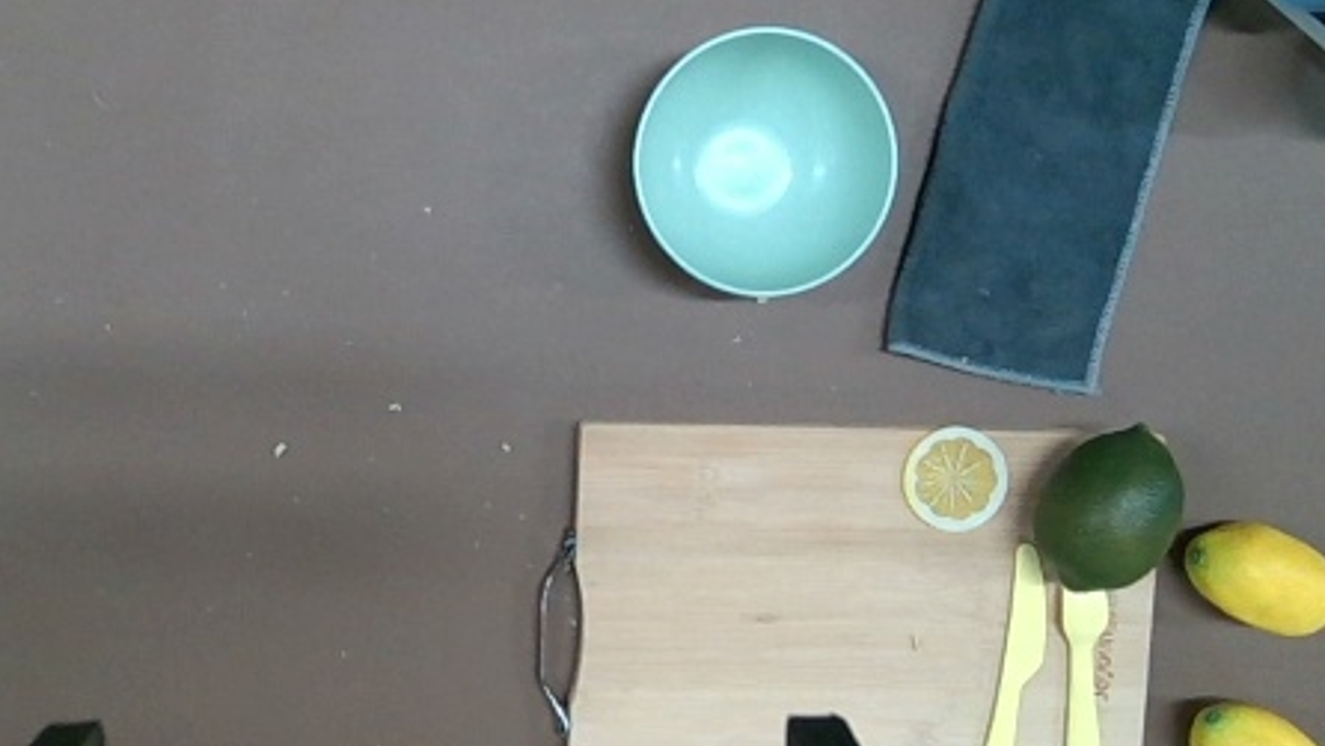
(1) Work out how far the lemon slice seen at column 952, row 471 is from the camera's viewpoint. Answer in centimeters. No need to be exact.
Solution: 63 cm
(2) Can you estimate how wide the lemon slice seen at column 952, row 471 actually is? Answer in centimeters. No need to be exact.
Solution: 6 cm
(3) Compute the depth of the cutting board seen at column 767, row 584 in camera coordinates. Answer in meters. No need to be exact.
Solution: 0.63 m
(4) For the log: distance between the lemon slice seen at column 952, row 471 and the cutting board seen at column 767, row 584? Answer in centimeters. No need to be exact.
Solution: 12 cm
